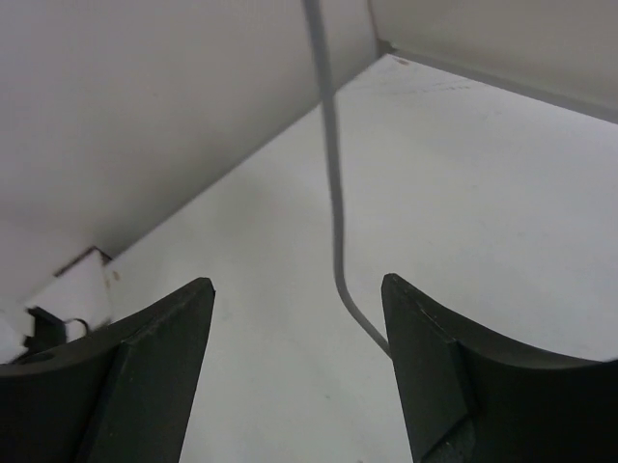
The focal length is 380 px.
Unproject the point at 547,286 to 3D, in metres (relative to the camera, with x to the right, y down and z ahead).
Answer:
(0.239, 0.053, 0.381)

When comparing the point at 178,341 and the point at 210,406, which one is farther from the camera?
the point at 210,406

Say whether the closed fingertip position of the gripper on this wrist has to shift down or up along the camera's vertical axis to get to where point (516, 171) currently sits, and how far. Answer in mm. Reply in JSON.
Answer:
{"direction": "up", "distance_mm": 99}

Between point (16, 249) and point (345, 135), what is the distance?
61.4 cm

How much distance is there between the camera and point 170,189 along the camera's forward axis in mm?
766

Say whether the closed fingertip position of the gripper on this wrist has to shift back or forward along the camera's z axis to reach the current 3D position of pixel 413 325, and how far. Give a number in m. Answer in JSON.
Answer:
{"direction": "back", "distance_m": 0.043}

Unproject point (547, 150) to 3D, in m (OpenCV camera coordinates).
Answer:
(0.301, -0.106, 0.480)

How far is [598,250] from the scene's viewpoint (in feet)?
1.259

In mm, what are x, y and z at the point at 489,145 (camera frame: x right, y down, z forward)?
(245, -123, 523)

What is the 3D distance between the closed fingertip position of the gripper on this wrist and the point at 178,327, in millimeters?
52

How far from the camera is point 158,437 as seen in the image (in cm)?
9.5

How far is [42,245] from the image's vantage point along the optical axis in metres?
0.691

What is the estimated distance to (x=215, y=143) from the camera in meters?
0.767

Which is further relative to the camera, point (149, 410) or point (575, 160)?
point (575, 160)

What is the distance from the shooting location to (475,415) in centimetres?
6.6

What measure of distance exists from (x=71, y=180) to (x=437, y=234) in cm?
61.0

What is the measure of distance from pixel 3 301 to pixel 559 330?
1.899ft

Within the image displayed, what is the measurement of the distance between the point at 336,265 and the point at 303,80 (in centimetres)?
47.7

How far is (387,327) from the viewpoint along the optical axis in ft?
0.467

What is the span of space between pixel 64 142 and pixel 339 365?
1.856 feet

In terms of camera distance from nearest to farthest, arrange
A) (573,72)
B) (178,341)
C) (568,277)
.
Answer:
(178,341)
(568,277)
(573,72)

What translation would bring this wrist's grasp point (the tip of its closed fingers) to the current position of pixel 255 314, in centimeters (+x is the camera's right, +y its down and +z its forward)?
(-6.7, 8.6, 34.9)

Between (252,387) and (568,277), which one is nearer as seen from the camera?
(568,277)

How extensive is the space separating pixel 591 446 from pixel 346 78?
0.881 meters

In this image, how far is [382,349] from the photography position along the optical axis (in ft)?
1.332

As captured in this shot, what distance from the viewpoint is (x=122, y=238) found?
766 millimetres

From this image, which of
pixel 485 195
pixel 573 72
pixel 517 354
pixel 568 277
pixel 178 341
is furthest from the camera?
pixel 573 72
